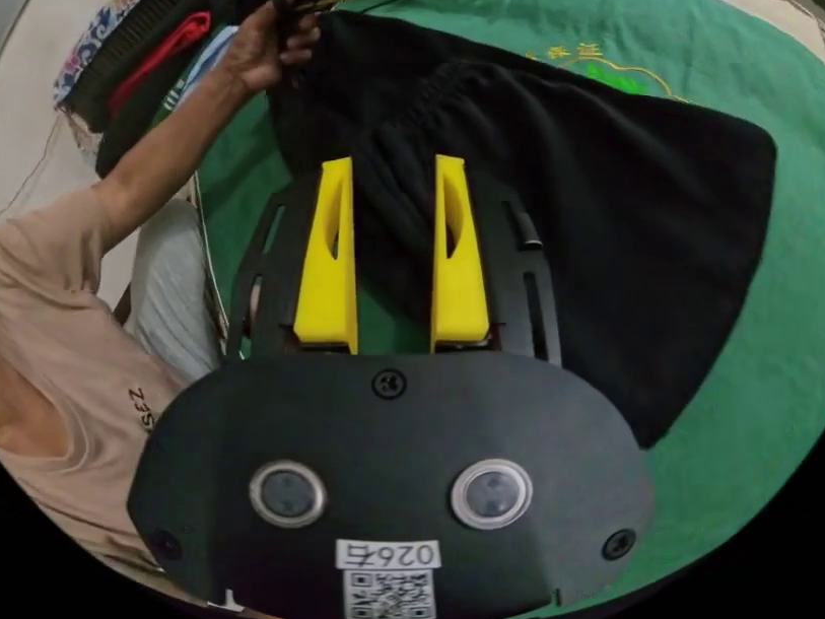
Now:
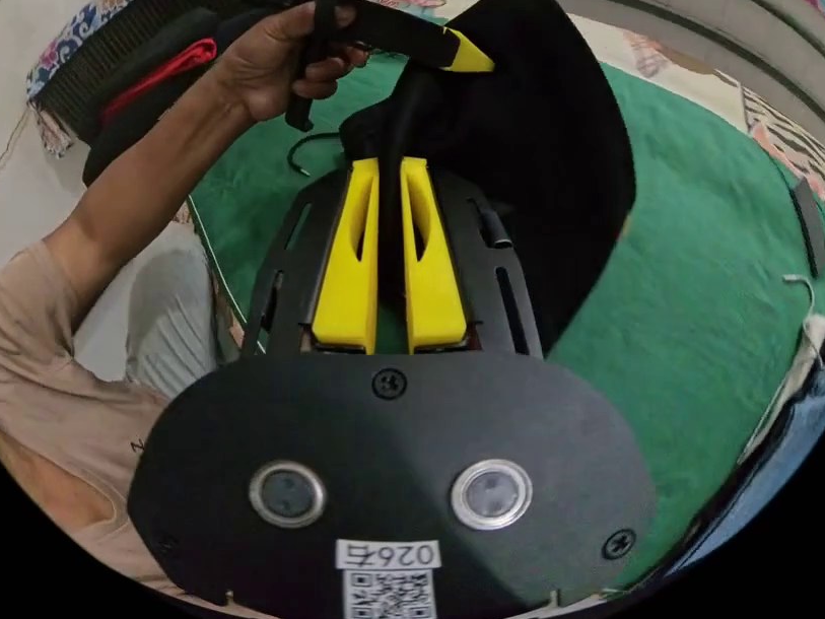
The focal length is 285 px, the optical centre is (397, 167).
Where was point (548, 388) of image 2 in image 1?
on the gripper
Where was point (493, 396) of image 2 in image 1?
on the gripper
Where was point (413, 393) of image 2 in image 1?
on the gripper
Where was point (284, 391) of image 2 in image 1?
on the gripper
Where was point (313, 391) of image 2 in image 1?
on the gripper
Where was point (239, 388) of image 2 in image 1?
on the gripper
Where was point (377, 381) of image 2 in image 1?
on the gripper
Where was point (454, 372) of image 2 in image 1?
on the gripper
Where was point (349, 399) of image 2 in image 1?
on the gripper
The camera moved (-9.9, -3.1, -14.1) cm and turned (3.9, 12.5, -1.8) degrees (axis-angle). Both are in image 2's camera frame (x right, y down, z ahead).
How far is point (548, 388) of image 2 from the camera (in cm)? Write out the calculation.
Match in image 1: it moves with the camera, so can't triangulate
Depth by eye ≈ 4.1 cm
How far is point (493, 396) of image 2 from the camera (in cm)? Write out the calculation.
Match in image 1: it moves with the camera, so can't triangulate
Depth by eye ≈ 4.1 cm
